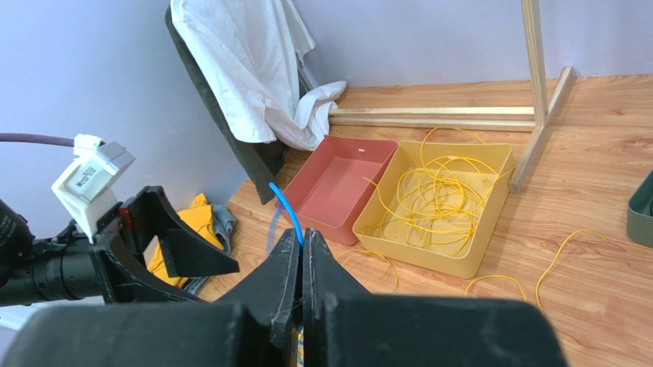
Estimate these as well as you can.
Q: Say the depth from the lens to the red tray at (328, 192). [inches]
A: It's roughly 29.6 inches from the lens.
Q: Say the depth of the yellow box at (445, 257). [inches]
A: It's roughly 18.4 inches from the lens.
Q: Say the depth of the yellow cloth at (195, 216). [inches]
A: It's roughly 32.3 inches from the lens.
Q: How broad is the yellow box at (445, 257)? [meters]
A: 0.196 meters, roughly.
